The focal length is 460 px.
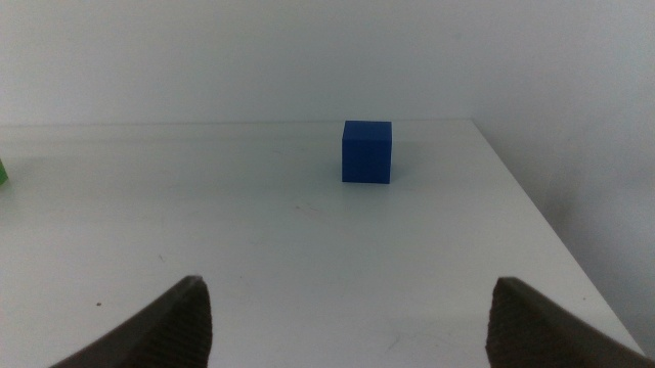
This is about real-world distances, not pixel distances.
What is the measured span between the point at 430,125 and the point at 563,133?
19.2cm

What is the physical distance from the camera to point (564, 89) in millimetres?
623

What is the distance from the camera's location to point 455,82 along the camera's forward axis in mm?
622

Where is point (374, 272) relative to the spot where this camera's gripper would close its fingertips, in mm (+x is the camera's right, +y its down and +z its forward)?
(35, 36, 244)

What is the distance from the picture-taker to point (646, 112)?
49.9cm

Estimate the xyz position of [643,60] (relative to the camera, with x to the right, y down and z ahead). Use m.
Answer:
(0.349, -0.136, 0.501)

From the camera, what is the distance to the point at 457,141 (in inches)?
22.88

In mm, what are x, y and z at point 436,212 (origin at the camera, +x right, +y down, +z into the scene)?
(110, 24, 439)

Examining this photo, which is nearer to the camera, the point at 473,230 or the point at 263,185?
the point at 473,230

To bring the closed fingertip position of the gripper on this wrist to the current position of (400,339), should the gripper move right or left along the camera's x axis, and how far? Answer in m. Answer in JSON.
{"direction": "right", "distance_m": 0.045}

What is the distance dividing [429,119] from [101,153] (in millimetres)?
432

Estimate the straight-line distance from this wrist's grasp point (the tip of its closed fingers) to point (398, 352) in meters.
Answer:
0.19

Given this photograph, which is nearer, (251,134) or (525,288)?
(525,288)

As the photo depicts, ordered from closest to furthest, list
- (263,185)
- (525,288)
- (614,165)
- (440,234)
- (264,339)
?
(525,288), (264,339), (440,234), (263,185), (614,165)

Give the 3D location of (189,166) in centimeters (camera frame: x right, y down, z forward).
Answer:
(-15.1, -2.3, 53.5)

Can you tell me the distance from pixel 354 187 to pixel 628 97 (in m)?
0.33

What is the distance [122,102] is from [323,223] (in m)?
0.39

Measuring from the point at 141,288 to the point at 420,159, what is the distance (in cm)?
33.1

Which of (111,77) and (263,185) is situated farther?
(111,77)

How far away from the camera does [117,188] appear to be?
0.49m

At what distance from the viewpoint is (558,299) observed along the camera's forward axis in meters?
0.33

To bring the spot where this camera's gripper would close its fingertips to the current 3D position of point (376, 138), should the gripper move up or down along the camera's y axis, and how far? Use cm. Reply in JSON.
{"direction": "up", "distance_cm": 8.0}

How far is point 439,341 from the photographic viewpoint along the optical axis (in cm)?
30.0

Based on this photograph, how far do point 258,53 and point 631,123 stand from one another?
1.486ft

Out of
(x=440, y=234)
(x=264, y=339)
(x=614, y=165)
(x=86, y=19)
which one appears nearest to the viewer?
(x=264, y=339)

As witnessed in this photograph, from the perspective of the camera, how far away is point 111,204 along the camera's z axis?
46.3cm

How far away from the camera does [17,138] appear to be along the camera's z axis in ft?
2.04
